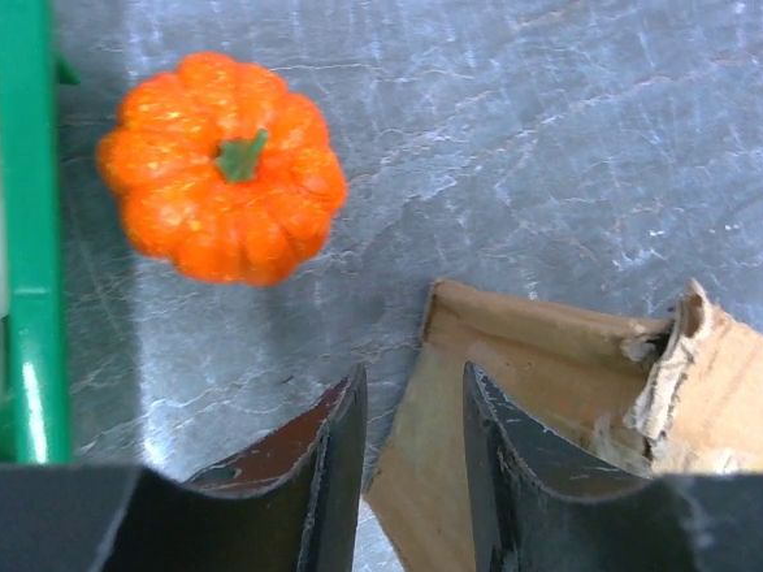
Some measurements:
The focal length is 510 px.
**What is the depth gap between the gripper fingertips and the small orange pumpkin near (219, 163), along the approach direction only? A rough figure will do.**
Roughly 2 in.

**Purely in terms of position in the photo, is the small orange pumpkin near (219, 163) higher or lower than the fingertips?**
The small orange pumpkin near (219, 163) is higher in the photo.

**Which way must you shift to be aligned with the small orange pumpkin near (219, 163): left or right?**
Left, judging by the image.

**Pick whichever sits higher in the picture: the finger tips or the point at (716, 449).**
The finger tips are higher in the picture.

